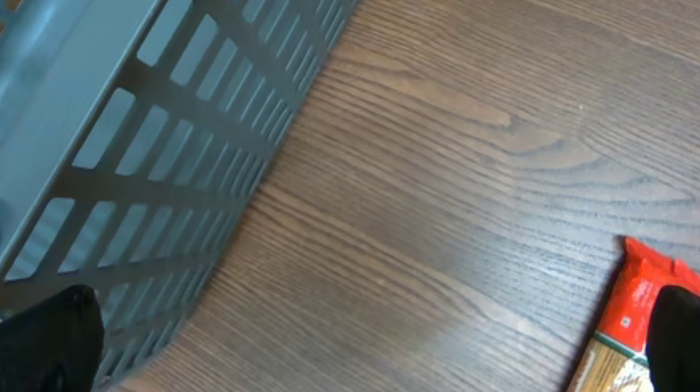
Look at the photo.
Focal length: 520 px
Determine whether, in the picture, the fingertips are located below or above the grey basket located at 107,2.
Below.
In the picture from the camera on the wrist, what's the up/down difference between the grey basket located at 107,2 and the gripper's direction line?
4.3cm up.
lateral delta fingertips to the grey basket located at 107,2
6.9cm left.
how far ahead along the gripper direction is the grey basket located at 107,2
6.8cm.
